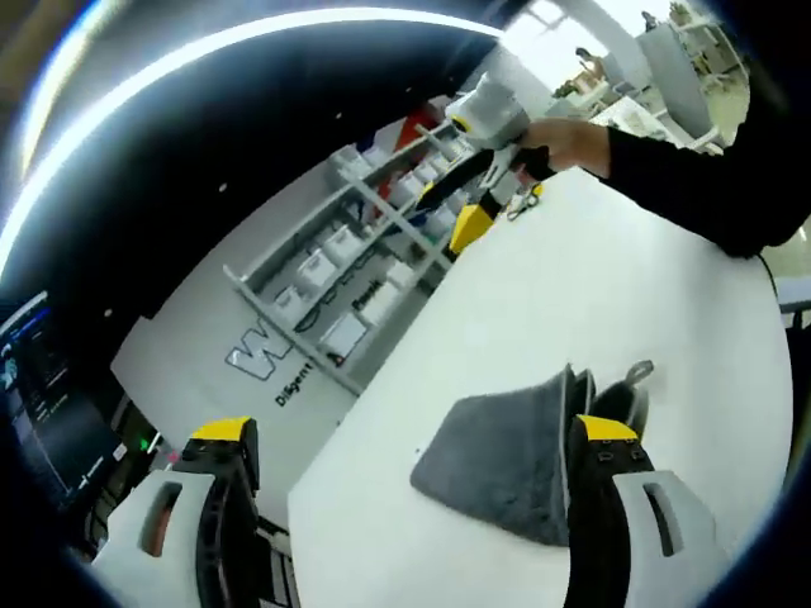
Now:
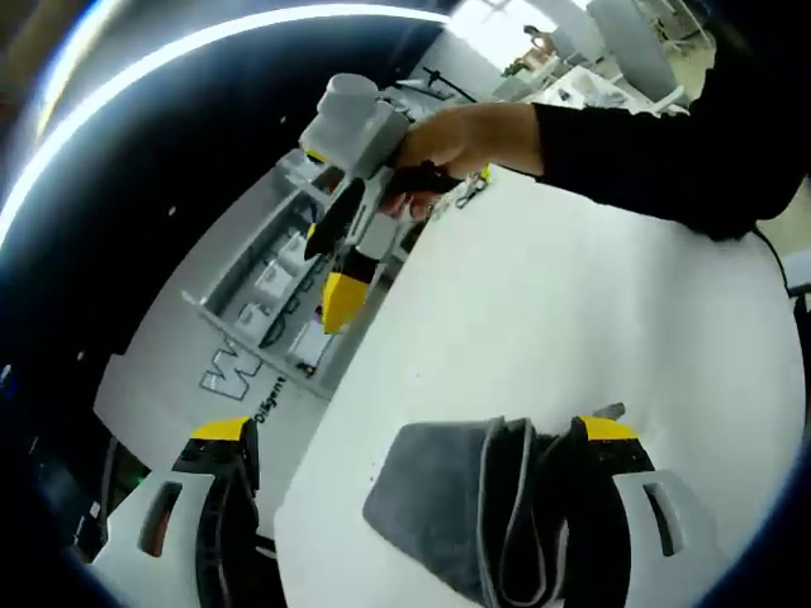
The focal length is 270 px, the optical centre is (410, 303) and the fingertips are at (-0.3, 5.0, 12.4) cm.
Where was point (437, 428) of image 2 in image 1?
[497, 398]
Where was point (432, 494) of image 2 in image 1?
[492, 453]
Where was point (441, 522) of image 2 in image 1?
[501, 476]
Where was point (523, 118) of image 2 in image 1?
[601, 136]
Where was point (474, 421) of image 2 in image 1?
[536, 385]
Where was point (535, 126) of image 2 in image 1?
[607, 145]
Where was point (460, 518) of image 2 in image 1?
[522, 468]
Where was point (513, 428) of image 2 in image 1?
[579, 380]
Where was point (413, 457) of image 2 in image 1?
[471, 424]
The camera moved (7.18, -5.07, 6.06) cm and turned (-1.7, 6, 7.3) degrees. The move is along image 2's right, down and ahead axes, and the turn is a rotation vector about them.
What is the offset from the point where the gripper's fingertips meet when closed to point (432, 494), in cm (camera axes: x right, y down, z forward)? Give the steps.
Match in image 1: (492, 453)
Lens distortion: too large to triangulate
Depth ≈ 25.6 cm
Right of the camera ≈ 2.6 cm
Down from the camera ≈ 22.3 cm
From the fingertips = (right, down, depth) - fingertips = (2.6, 22.3, 25.6) - (-0.3, 5.0, 12.4) = (2.9, 17.3, 13.2) cm
If I closed now, would that point be between the fingertips? no
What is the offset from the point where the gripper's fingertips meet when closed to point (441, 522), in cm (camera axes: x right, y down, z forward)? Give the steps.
Match in image 1: (501, 476)
Lens distortion: too large to triangulate
Depth ≈ 21.6 cm
Right of the camera ≈ 3.3 cm
Down from the camera ≈ 23.4 cm
From the fingertips = (right, down, depth) - fingertips = (3.3, 23.4, 21.6) - (-0.3, 5.0, 12.4) = (3.6, 18.4, 9.2) cm
If I closed now, would that point be between the fingertips? no
